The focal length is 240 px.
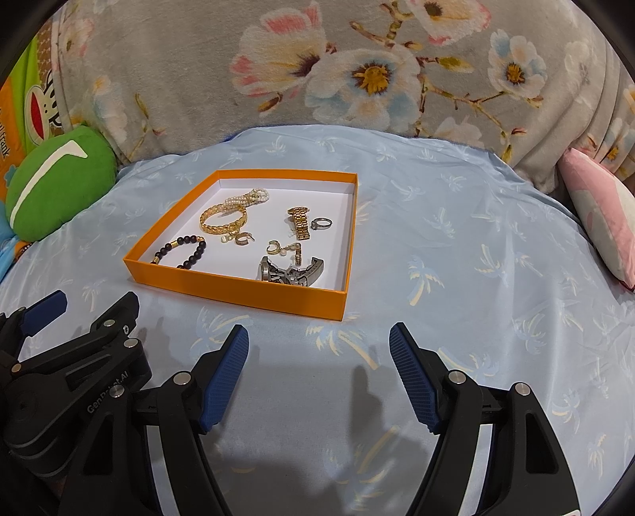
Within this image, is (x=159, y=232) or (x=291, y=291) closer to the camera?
(x=291, y=291)

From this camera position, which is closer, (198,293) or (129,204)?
(198,293)

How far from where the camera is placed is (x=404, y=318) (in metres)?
0.177

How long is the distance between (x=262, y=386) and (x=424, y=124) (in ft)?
1.712

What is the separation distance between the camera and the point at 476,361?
143mm

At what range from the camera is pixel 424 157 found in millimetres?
373

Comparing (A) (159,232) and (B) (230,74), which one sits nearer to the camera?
(A) (159,232)

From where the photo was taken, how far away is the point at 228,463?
0.317 ft

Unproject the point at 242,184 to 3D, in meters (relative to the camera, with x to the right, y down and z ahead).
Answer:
(-0.111, -0.120, 0.330)

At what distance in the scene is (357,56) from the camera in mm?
308

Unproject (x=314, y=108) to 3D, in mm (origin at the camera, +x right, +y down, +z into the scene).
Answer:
(-9, -305, 404)

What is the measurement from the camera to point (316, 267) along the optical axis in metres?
0.203

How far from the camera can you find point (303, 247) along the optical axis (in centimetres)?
24.1

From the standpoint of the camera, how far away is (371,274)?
0.695 ft

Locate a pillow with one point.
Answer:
[599,214]

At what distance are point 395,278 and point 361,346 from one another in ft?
0.247

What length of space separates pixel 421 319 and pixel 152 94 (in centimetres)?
59.9

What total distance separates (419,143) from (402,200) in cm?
20.0
